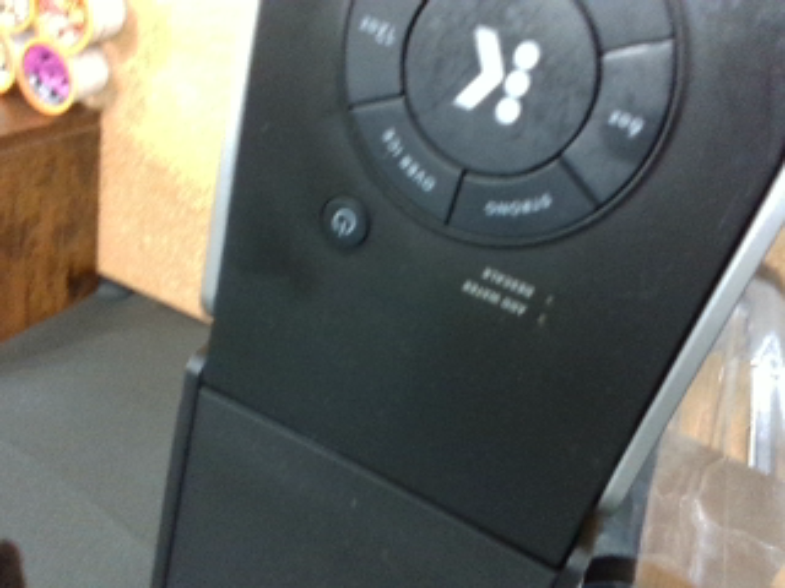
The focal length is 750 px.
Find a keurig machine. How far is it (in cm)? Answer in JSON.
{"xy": [418, 295], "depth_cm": 17.3}
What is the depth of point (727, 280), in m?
0.15
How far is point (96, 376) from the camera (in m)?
0.53
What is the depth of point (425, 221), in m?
0.17
